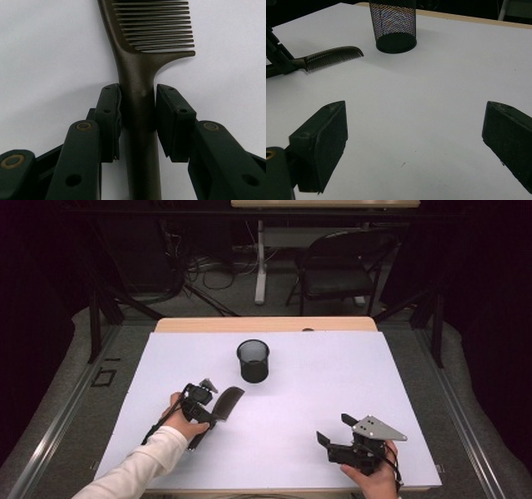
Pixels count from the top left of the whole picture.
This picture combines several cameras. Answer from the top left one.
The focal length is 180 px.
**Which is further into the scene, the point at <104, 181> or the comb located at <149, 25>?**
The farther one is the point at <104, 181>.

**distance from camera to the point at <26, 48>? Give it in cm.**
That's 9.9 cm.

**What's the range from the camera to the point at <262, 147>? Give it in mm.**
It's 125 mm away.

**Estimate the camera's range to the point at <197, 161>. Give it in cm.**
6.9 cm from the camera.

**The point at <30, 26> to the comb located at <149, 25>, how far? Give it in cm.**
Looks like 6.6 cm.

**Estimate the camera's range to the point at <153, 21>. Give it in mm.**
Close to 90 mm.

